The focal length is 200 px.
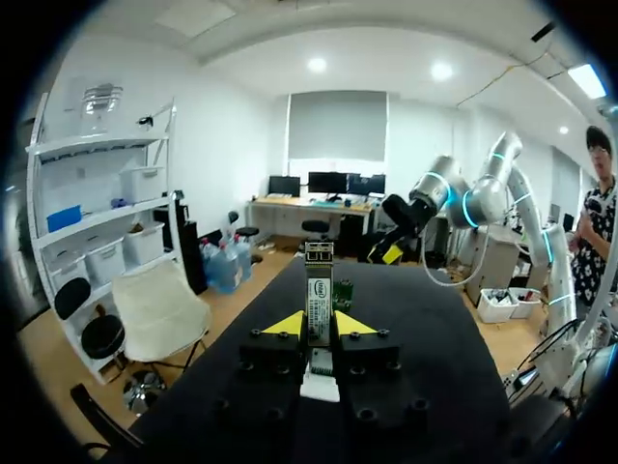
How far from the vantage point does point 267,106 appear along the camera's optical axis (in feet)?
9.511

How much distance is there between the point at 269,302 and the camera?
0.577 metres

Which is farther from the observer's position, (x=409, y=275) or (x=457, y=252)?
(x=457, y=252)

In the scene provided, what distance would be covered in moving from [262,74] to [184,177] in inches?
67.40

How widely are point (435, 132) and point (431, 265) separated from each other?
1992 mm

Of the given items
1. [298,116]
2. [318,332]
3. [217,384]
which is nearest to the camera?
[318,332]

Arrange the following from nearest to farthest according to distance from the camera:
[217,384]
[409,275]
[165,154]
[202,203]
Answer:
1. [217,384]
2. [409,275]
3. [165,154]
4. [202,203]

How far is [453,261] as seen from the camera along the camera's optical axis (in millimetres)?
2368

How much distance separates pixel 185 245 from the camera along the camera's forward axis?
159.2 centimetres

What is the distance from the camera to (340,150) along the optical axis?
299.5 cm

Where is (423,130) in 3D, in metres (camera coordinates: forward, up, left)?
(2.498, 1.606, -1.601)

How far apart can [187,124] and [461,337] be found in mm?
2648

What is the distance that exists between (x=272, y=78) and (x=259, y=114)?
69.1 cm

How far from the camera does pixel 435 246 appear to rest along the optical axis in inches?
106.53

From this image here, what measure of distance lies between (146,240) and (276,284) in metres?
1.079

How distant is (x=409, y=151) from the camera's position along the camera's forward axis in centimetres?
265.8

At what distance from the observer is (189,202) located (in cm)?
193.6

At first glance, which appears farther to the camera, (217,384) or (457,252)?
(457,252)

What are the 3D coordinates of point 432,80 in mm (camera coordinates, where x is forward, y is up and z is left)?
(1720, 1996, -1459)

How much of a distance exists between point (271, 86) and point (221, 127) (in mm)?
1128

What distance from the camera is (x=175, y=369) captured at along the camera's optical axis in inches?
31.34

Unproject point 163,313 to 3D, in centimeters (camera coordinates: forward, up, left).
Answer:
(85.0, -44.2, 88.4)

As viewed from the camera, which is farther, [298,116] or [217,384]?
[298,116]
